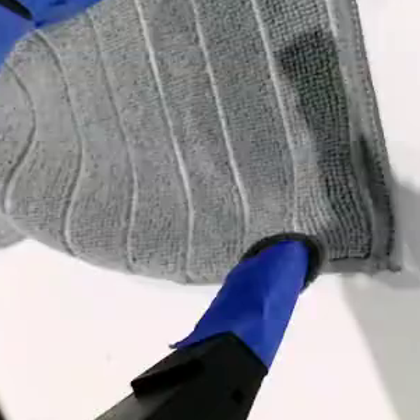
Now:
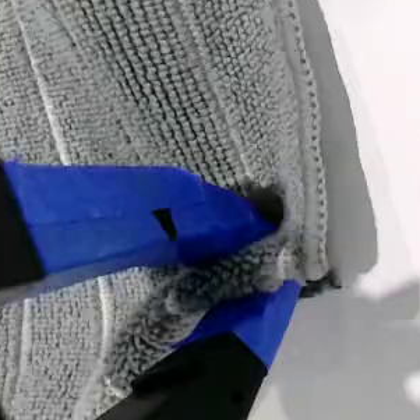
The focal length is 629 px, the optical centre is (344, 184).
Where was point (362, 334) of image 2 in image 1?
[412, 298]
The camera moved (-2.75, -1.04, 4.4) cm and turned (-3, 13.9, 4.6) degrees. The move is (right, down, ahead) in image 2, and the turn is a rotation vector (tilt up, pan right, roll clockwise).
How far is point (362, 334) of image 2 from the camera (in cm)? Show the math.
Match in image 1: (412, 298)
Lens distortion: small
Corrected for the turn = (412, 298) rotated by (3, -13.9, -4.6) degrees = (266, 265)
Shift in x = 266 − 362 = -96 px
Pixels from centre = 266 − 344 = -78 px
Depth = (focal length × move right − pixels from centre × move ahead) ÷ shift = (629 × (-2.75) − (-78) × 4.4) ÷ (-96) = (-1729.75 − (-343.2)) ÷ (-96) = -1386.55 ÷ (-96) = 14.4 cm
